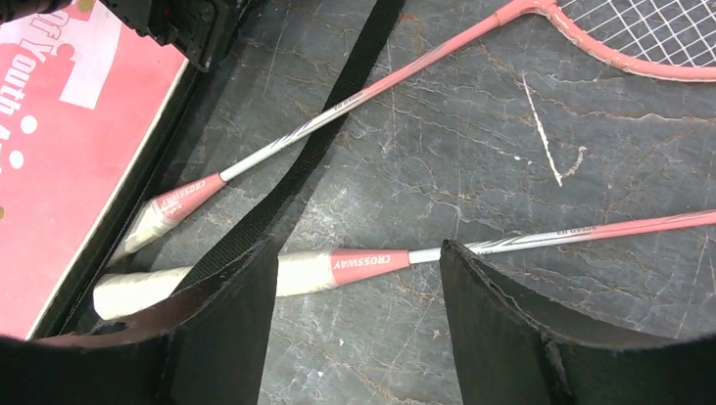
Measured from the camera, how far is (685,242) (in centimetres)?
21.6

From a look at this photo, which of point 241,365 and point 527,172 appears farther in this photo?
point 527,172

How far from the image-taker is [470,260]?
0.391 ft

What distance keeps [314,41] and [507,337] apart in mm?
247

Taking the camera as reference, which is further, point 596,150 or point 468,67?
point 468,67

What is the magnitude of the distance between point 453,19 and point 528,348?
23.3 centimetres

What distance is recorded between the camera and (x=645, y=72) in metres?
0.22

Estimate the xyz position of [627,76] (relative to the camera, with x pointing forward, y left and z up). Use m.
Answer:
(0.229, -0.148, 0.069)

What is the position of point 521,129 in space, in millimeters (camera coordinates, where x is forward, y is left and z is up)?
(242, -94, 42)

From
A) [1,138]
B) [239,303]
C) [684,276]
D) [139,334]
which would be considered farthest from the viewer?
[1,138]

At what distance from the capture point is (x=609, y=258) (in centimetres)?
22.5

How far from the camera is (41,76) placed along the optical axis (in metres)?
0.27

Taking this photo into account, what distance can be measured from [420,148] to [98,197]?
201mm

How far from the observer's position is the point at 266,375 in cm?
27.1

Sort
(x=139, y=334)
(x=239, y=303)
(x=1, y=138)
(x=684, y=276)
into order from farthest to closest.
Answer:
(x=1, y=138) → (x=684, y=276) → (x=239, y=303) → (x=139, y=334)

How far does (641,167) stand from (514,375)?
0.20 m

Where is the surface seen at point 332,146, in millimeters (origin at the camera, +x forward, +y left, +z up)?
(271, 16, 36)

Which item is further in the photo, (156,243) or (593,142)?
(156,243)

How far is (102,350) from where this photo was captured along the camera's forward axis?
0.165ft

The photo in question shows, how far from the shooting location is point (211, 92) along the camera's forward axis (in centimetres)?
29.8

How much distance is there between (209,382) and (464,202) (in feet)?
0.63

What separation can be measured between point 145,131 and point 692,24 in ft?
1.03

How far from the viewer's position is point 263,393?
10.64 inches
